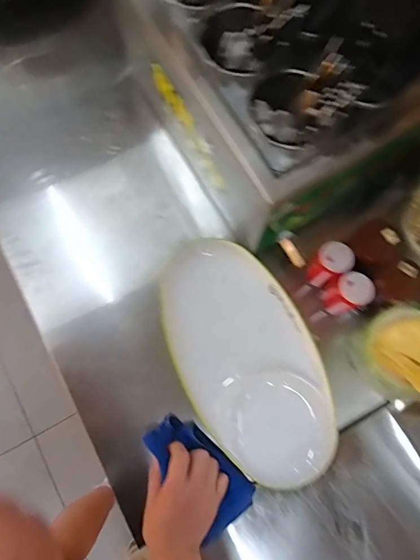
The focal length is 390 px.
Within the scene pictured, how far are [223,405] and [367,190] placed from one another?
0.414m

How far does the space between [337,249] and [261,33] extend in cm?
28.0

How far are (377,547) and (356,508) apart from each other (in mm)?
59

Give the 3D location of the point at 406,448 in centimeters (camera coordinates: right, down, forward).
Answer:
(29.3, 25.2, 58.8)

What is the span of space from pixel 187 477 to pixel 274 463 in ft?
0.405

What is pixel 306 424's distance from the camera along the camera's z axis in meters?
0.556

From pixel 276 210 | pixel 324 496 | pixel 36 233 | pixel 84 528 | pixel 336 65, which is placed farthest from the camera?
pixel 84 528

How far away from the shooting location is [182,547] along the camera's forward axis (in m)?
0.498

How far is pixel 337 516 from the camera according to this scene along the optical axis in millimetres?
563

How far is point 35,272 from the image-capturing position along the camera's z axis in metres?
0.632

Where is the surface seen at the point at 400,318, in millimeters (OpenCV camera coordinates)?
(270, 54, 558)

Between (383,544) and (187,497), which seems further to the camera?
(383,544)

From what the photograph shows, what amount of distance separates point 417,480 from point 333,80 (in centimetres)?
54.9

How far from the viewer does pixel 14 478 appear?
1.292 m

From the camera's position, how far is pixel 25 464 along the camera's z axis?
51.95 inches

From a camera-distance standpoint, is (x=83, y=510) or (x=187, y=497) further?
(x=83, y=510)

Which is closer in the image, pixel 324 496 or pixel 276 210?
pixel 276 210

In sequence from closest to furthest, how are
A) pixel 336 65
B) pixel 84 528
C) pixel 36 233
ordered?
pixel 336 65 → pixel 36 233 → pixel 84 528

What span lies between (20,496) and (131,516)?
94.0cm

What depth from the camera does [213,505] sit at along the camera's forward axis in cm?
52.2

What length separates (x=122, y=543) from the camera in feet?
3.921

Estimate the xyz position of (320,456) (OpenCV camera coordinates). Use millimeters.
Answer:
(153, 243, 542)

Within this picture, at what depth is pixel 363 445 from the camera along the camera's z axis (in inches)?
23.23
